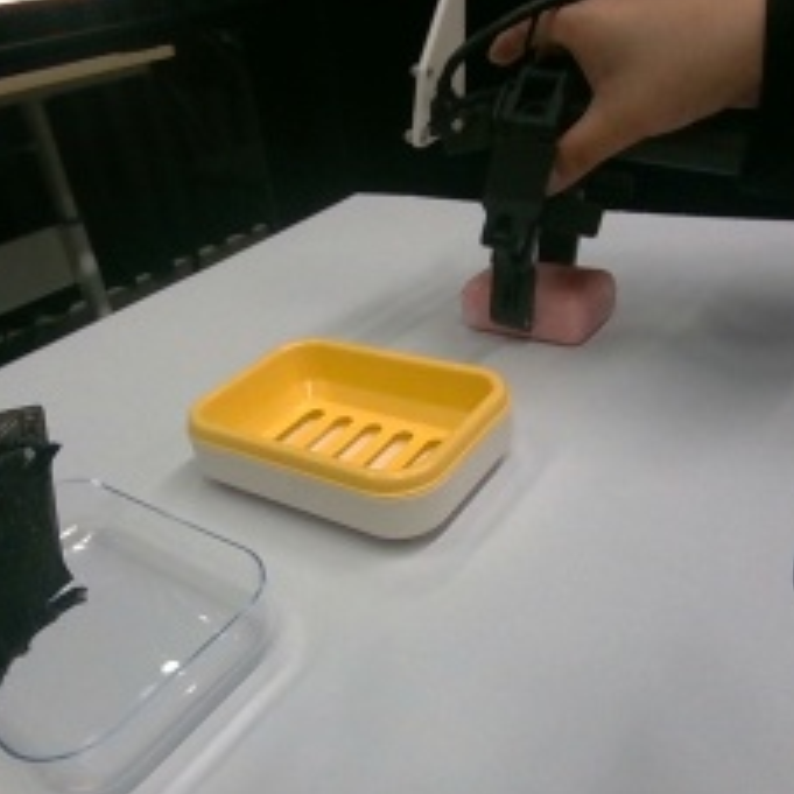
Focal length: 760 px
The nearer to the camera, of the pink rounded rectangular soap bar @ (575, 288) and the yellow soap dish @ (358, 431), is the yellow soap dish.
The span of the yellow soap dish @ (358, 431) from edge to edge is 13.7 cm.
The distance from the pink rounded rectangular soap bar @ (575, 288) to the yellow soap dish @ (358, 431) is 15.5 cm.
